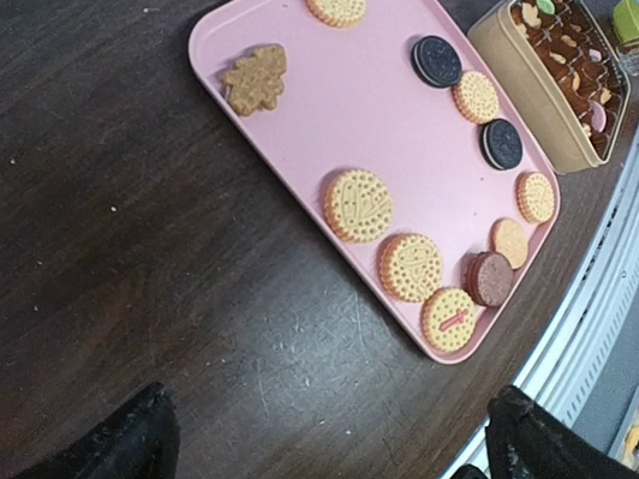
How far in front of the end effector tip, along its axis, is the pink tray at (357, 109) (centimetres)?
Answer:
22
need to line up on the pink tray at (357, 109), how much each way
Use centimetres. Use signs: + is right and down.
Answer:
(+2, -3)
